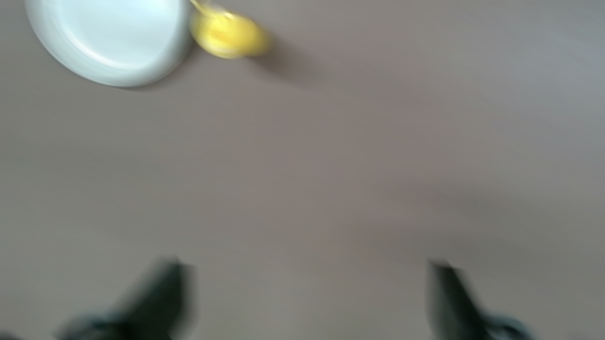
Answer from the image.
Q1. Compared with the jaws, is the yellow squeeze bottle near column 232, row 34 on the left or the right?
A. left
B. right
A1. A

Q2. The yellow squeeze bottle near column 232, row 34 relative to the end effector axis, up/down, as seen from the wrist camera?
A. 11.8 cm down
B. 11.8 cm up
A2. B

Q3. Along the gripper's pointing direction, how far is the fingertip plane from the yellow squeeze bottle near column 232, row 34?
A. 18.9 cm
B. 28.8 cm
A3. B

